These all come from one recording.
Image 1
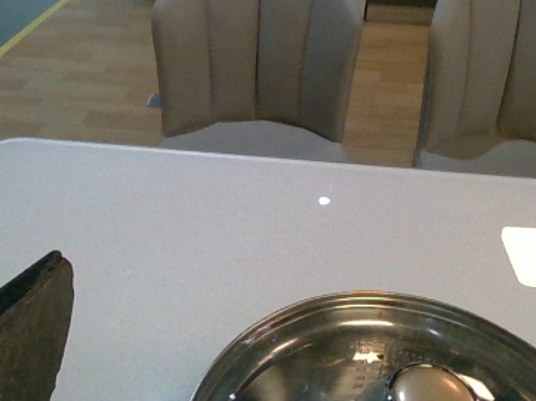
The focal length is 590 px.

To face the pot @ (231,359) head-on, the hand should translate 25 mm left and 211 mm down.
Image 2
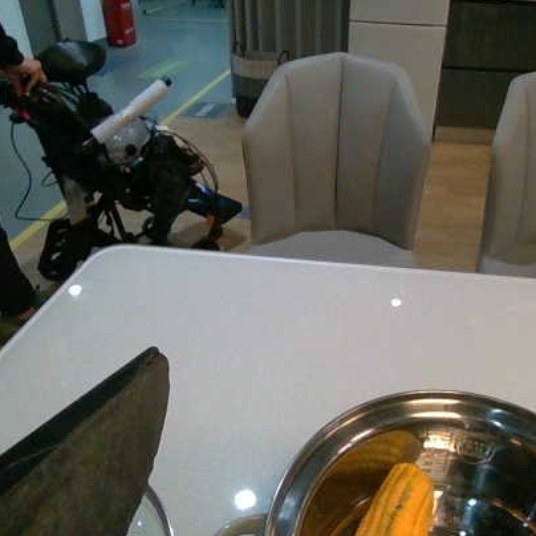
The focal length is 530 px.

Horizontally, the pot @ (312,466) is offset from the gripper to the left.
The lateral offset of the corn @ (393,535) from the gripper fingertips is 28 mm right.
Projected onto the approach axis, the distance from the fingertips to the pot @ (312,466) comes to 151 mm.
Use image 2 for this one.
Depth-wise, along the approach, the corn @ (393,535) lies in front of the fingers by 124 mm.
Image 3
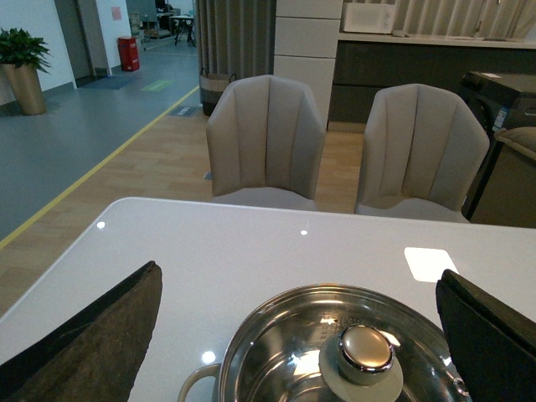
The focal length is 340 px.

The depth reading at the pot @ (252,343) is 338 mm.
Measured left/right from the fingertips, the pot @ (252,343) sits 24 mm left.
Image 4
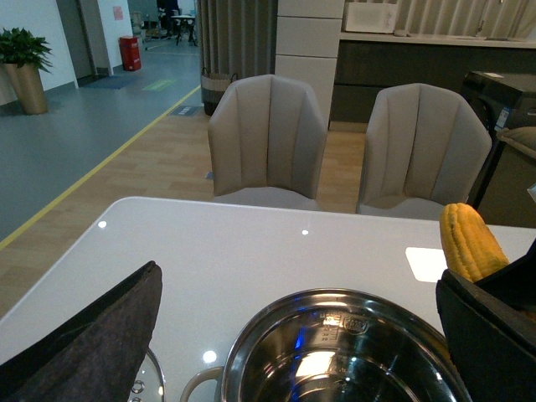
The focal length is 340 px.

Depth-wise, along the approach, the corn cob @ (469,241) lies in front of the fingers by 118 mm.
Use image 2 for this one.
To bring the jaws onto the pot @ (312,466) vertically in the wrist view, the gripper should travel 216 mm down.
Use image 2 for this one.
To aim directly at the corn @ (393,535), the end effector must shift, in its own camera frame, down.
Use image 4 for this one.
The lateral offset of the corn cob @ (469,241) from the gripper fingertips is 138 mm right.
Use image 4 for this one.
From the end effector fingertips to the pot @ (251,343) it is 259 mm.
